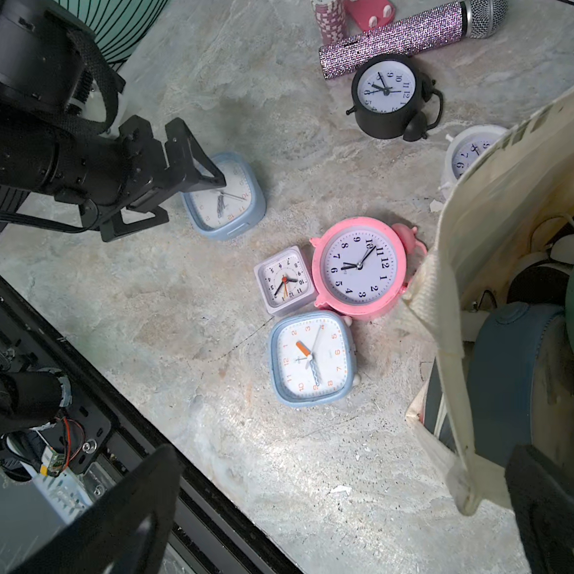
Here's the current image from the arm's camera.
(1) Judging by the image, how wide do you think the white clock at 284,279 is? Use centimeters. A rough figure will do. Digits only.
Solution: 6
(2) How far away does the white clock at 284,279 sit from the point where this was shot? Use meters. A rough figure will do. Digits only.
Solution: 0.40
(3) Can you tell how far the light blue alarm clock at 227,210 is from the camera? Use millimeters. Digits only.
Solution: 428
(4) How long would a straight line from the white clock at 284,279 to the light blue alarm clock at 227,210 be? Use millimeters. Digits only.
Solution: 117
